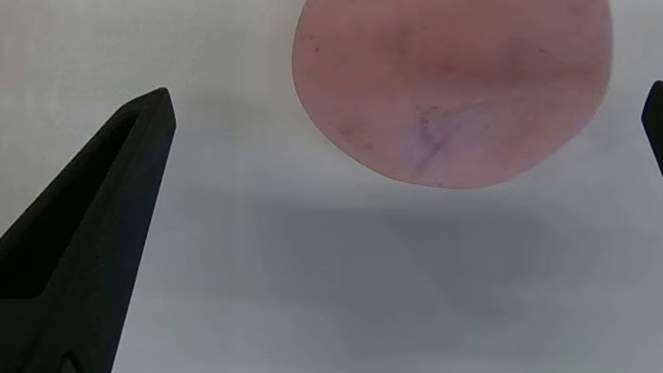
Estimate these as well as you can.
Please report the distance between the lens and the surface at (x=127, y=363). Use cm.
20.3 centimetres
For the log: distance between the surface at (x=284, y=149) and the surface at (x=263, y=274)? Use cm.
4.0 centimetres
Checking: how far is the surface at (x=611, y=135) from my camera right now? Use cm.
18.2 centimetres
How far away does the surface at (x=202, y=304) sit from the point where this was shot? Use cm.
19.7 centimetres
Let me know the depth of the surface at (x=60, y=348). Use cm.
7.9 centimetres
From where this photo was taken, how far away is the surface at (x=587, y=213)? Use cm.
19.0 centimetres
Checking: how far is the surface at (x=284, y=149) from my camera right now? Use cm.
18.4 centimetres
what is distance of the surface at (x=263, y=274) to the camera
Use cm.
19.5 centimetres
